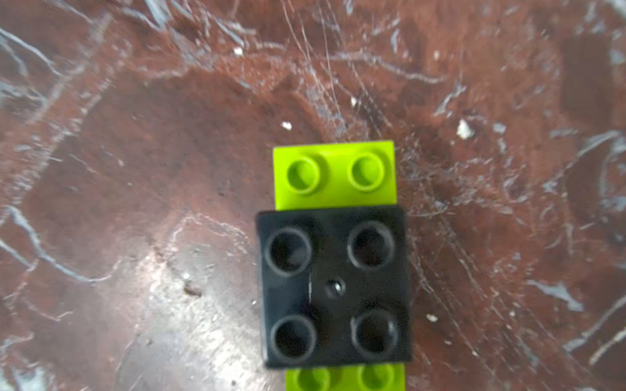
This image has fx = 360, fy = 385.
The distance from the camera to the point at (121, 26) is 14.7 cm.
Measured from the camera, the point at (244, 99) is 14.0 cm away.
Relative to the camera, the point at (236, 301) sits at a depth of 13.6 cm.
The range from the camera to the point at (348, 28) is 13.6 cm.
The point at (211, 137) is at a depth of 14.1 cm.
